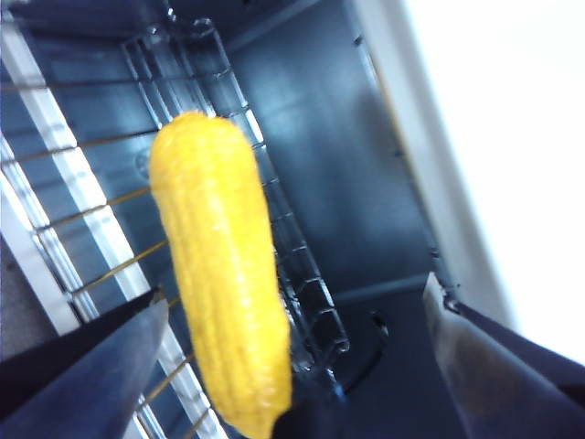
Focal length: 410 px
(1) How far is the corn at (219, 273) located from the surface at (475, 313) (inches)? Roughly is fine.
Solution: 3
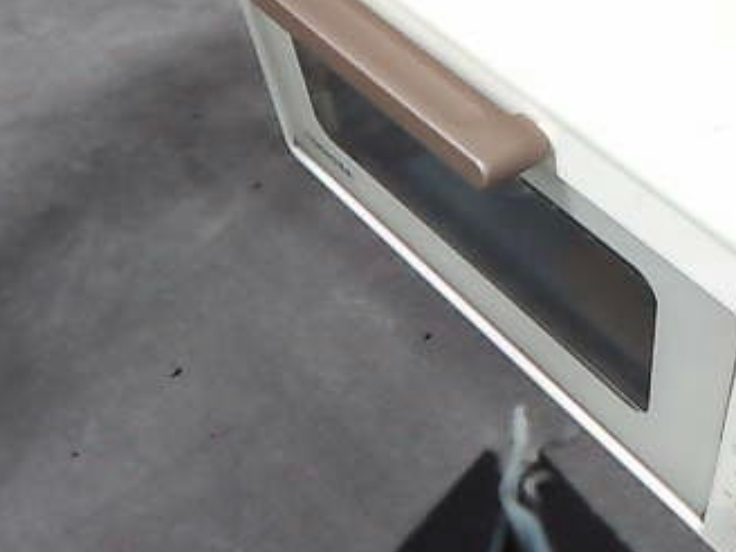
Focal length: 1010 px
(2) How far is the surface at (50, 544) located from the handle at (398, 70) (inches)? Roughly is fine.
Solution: 11
